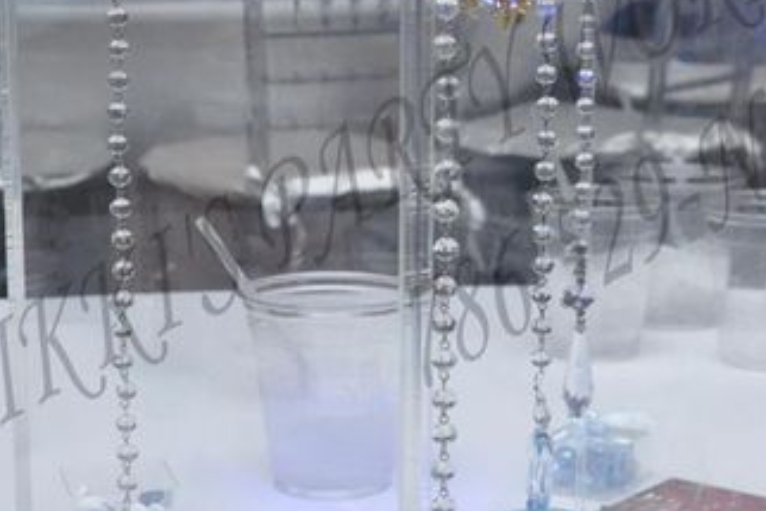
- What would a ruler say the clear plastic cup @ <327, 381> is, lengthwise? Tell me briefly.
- Maybe 0.10 m.
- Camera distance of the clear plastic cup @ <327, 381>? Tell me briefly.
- 1.46 m from the camera.
